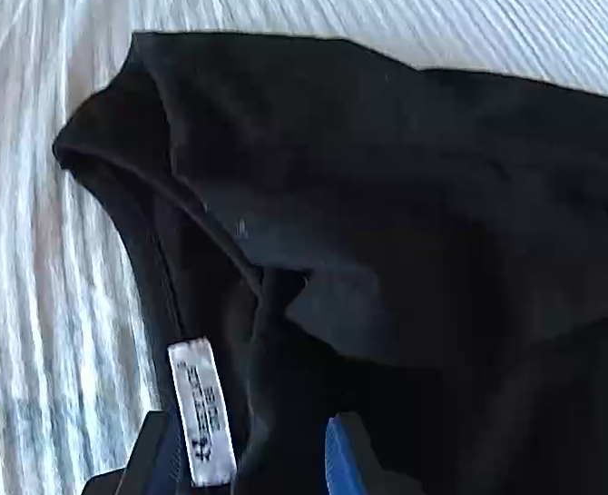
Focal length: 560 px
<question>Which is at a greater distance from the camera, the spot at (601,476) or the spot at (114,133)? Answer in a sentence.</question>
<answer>It's the spot at (114,133).</answer>
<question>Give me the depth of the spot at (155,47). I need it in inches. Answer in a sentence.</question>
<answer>That's 8.1 inches.</answer>
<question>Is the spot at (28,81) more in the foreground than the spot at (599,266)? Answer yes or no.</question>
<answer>No.</answer>
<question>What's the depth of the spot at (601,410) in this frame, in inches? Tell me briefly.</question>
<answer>Close to 6.4 inches.</answer>
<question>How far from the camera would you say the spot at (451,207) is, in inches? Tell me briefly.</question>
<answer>7.1 inches.</answer>
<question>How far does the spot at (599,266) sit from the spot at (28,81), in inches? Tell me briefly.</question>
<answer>Roughly 9.3 inches in a straight line.</answer>
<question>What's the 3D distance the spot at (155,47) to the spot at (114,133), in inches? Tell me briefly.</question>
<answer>approx 1.7 inches</answer>
